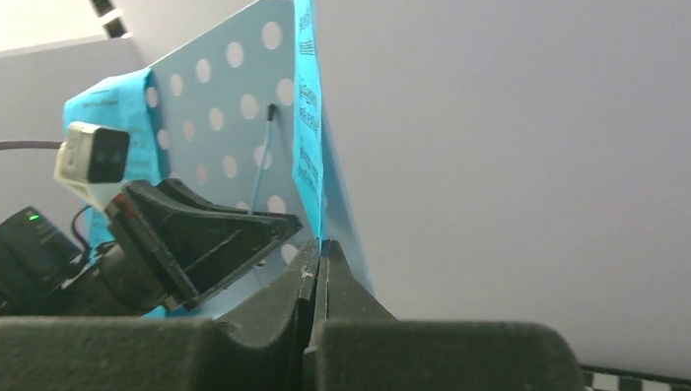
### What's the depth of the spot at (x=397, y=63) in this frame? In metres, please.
roughly 0.751 m

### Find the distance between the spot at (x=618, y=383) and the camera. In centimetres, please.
roughly 73.3 cm

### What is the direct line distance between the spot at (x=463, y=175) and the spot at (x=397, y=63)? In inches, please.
roughly 9.1 in

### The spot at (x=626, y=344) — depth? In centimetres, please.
roughly 73.6 cm

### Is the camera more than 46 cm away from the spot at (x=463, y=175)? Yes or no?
yes

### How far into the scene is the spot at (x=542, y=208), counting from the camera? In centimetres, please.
roughly 72.3 cm

